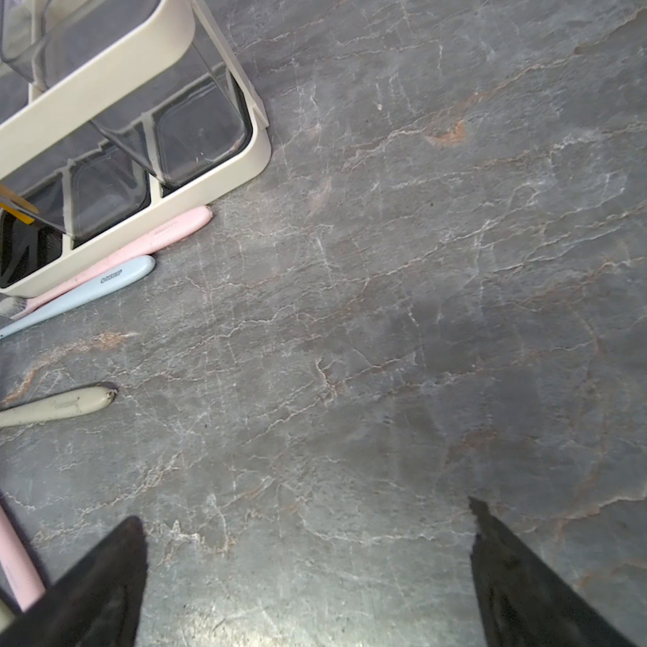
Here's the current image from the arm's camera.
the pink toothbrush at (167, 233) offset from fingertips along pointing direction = 186 mm
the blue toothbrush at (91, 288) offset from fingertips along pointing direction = 181 mm
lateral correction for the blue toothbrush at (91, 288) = Left
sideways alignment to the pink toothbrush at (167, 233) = 94 mm to the left
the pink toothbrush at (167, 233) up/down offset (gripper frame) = 28 mm up
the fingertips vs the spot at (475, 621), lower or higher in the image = Higher
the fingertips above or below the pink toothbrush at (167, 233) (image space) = Below
